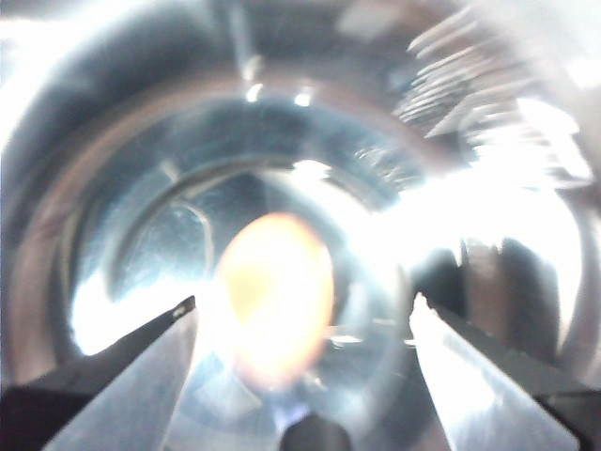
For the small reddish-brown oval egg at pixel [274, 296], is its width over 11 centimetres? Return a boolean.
False

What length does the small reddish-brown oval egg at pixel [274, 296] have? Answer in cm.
About 7.9 centimetres.

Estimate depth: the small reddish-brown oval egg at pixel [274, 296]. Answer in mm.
About 200 millimetres.

